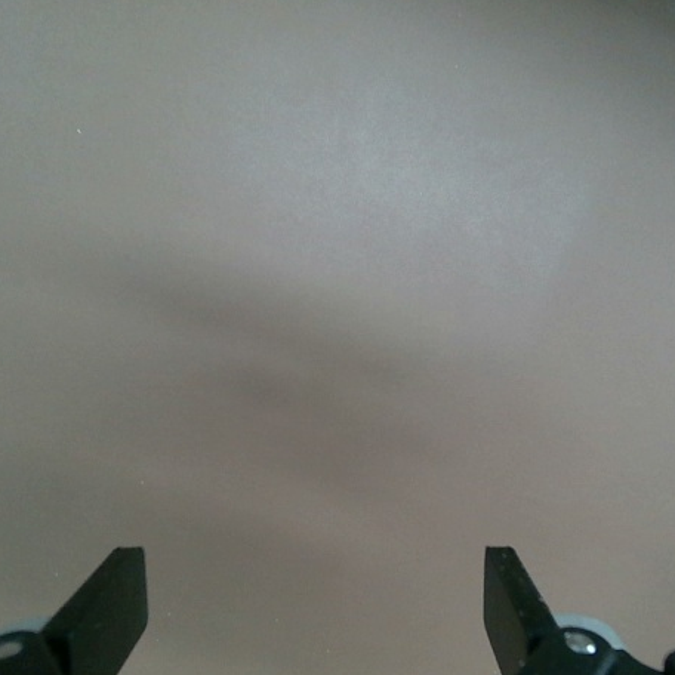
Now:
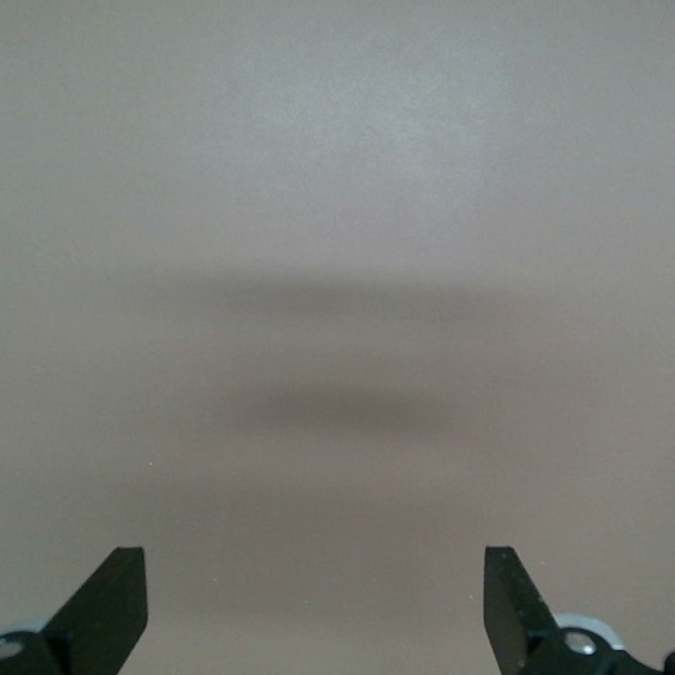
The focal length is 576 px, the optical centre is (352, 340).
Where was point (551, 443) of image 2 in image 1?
[535, 560]
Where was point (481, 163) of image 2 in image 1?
[547, 288]
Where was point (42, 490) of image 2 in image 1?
[19, 480]
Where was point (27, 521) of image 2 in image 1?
out of view
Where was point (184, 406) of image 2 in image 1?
[196, 435]
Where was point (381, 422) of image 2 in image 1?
[383, 500]
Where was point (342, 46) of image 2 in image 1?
[455, 147]
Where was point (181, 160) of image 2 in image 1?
[271, 202]
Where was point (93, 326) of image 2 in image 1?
[130, 333]
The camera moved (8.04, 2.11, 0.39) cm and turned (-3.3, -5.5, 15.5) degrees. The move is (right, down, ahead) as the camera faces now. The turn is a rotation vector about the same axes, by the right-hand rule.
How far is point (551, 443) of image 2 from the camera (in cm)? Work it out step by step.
In image 1: (535, 560)
Lens distortion: small
Corrected for the turn = (535, 560) rotated by (3.3, 5.5, -15.5) degrees = (643, 466)
Shift in x = 643 - 551 = 92 px
Pixels from centre = 643 - 352 = 291 px
Depth = (focal length * move right - pixels from centre * move ahead) / shift = (576 * 8.04 - 291 * 0.39) / 92 = (4631.04 - 113.49) / 92 = 4517.55 / 92 = 49.1 cm
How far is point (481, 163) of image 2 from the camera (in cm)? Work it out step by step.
In image 1: (547, 288)
Lens distortion: small
Corrected for the turn = (547, 288) rotated by (3.3, 5.5, -15.5) degrees = (586, 192)
Shift in x = 586 - 481 = 105 px
Pixels from centre = 586 - 352 = 234 px
Depth = (focal length * move right - pixels from centre * move ahead) / shift = (576 * 8.04 - 234 * 0.39) / 105 = (4631.04 - 91.26) / 105 = 4539.78 / 105 = 43.2 cm
